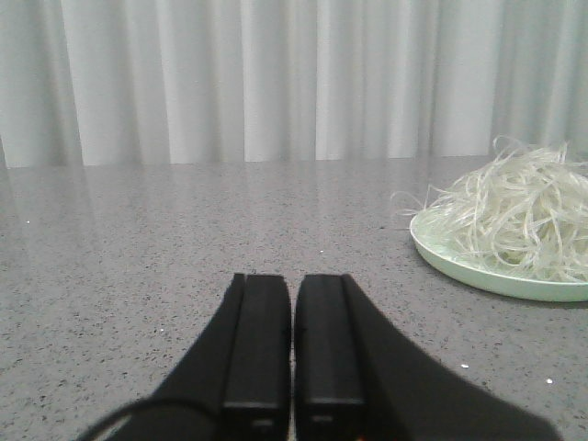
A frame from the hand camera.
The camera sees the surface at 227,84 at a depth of 77.1 centimetres.
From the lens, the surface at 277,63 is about 75.7 centimetres away.
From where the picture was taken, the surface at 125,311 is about 32.9 centimetres away.
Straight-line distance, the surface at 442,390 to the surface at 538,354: 24.6 centimetres.
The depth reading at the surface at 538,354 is 27.1 centimetres.
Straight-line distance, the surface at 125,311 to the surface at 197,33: 54.7 centimetres.
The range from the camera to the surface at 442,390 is 6.8 centimetres.
